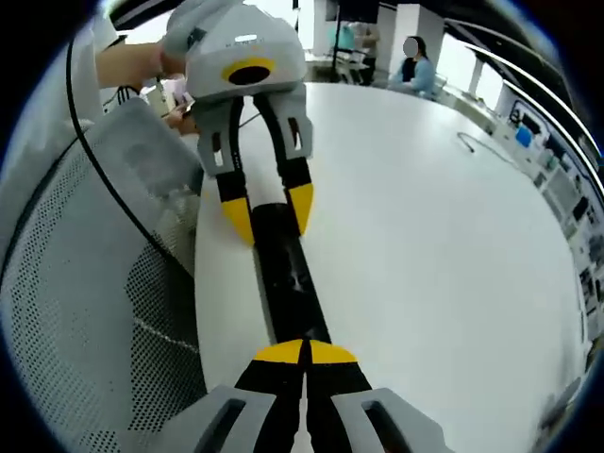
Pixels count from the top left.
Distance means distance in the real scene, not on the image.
point-to-point distance point (389, 156)–point (246, 247): 25.3 centimeters
point-to-point distance point (297, 256)–point (430, 96): 211.9 centimeters
point-to-point distance point (214, 147)–point (380, 366): 21.4 centimeters
deeper object, point (389, 156) vs point (297, 256): point (389, 156)
measured depth of point (246, 247): 17.9 centimeters
estimated depth of point (430, 96): 120.3 centimeters
camera depth of point (331, 190): 22.3 centimeters
